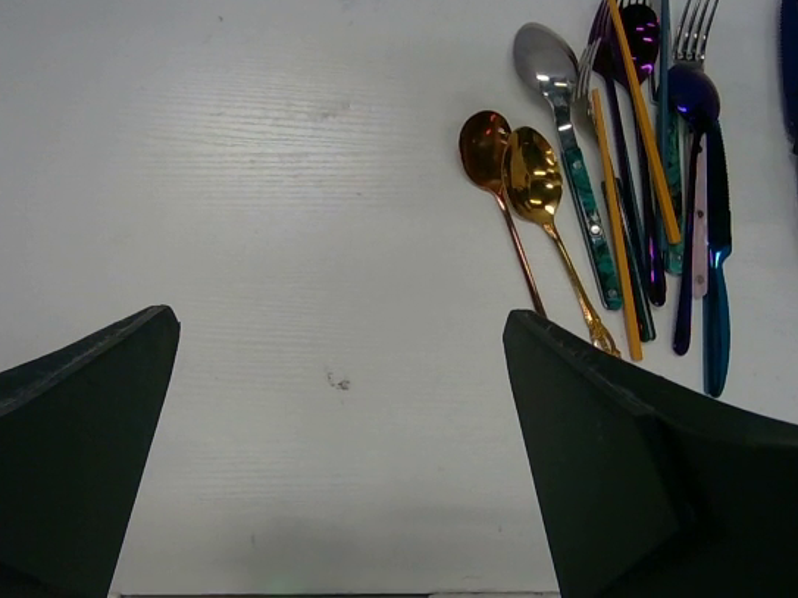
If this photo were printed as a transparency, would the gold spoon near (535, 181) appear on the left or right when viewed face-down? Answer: Left.
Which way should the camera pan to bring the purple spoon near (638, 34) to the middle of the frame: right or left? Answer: Right.
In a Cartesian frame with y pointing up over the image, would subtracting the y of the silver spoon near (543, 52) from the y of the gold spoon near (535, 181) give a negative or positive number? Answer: Negative.
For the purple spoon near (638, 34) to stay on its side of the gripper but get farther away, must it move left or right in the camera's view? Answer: Right.
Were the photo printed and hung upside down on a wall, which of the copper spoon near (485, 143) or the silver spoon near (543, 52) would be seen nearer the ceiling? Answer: The copper spoon.
